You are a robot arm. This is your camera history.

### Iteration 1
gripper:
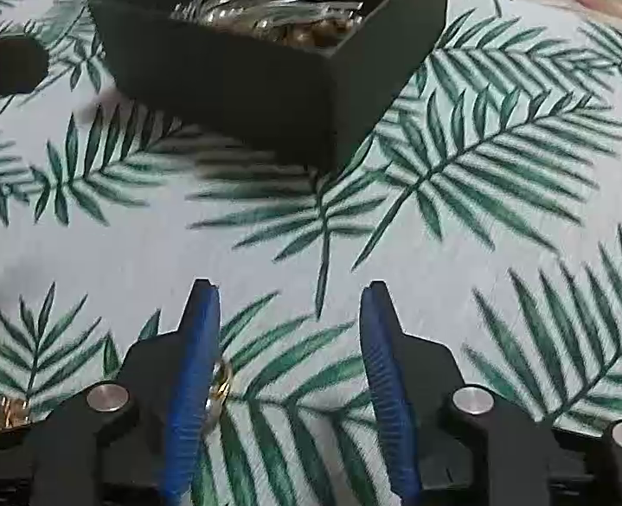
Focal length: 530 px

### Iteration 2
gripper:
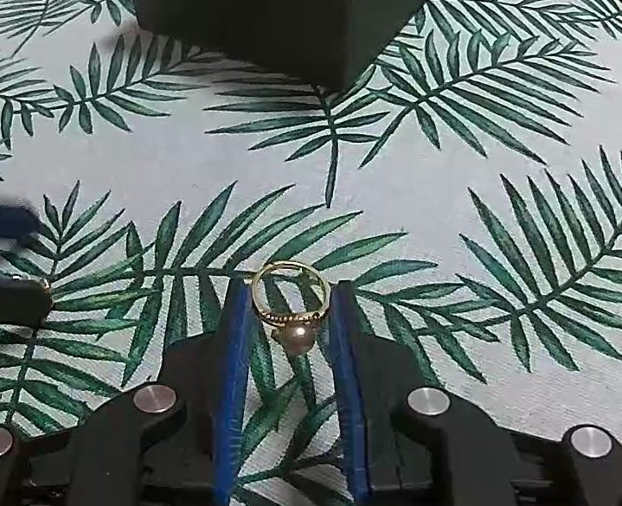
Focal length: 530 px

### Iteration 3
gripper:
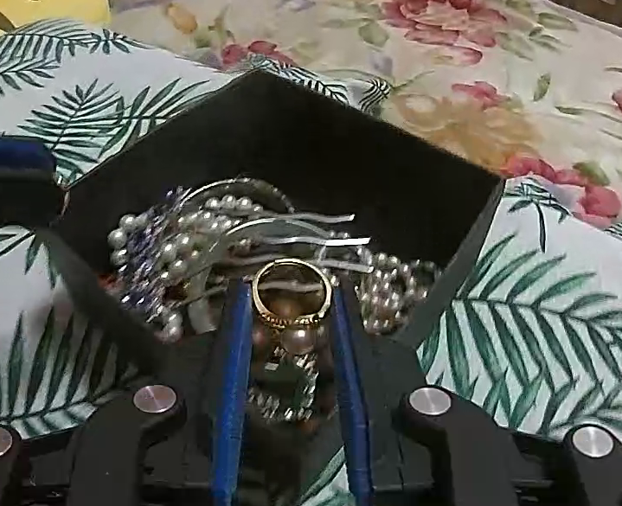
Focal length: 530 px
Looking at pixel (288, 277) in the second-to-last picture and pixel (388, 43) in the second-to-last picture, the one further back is pixel (388, 43) in the second-to-last picture.
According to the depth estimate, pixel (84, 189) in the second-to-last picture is 0.191 metres from the camera.
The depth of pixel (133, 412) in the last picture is 0.078 metres.
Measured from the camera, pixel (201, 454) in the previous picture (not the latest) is 0.076 metres away.
